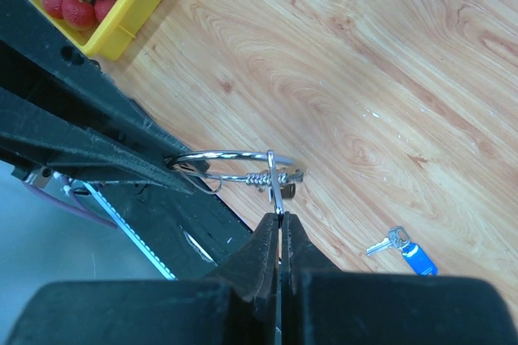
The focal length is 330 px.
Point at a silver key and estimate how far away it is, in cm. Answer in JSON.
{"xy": [397, 239], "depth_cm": 38.5}
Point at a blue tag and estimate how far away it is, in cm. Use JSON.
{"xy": [415, 256], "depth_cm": 37.8}
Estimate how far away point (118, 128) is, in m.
0.167
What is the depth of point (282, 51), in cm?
42.7
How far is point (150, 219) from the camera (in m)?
0.450
